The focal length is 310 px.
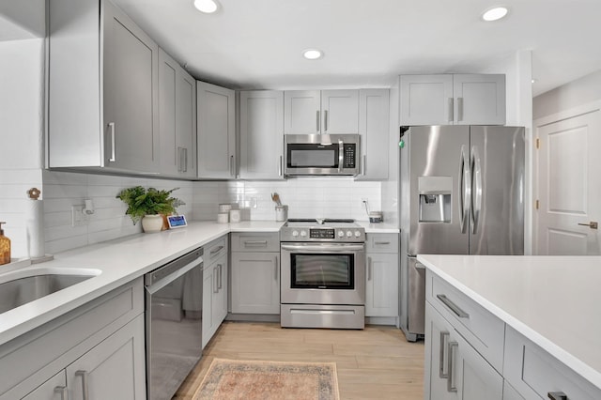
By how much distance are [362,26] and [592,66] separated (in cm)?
238

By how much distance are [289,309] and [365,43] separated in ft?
7.68

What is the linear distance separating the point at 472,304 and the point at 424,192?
168cm

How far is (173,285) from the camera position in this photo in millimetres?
1765

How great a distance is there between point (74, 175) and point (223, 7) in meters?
1.36

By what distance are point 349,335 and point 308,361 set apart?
1.87 ft

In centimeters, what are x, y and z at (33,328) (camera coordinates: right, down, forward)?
(-73, 35, 86)

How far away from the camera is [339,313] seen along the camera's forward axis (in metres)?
2.88

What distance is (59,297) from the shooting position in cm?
101

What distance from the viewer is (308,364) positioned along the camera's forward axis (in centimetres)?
229

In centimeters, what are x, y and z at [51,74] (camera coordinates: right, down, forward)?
(-129, -65, 162)

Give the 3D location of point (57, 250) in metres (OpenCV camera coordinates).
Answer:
(-1.36, 0.28, 1.76)

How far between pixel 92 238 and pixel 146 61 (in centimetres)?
121

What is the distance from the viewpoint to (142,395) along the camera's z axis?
4.89 feet

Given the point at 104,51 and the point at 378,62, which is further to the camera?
the point at 378,62

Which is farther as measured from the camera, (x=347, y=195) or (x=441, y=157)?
(x=347, y=195)

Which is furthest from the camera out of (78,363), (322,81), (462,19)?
(322,81)

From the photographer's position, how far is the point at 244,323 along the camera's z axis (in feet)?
9.84

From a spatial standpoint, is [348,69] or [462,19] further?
[348,69]

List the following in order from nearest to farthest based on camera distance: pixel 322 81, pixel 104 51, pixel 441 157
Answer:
pixel 104 51 < pixel 441 157 < pixel 322 81

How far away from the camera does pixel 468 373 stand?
1.13 meters

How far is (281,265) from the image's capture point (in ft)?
9.65

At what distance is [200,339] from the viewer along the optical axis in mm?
2221
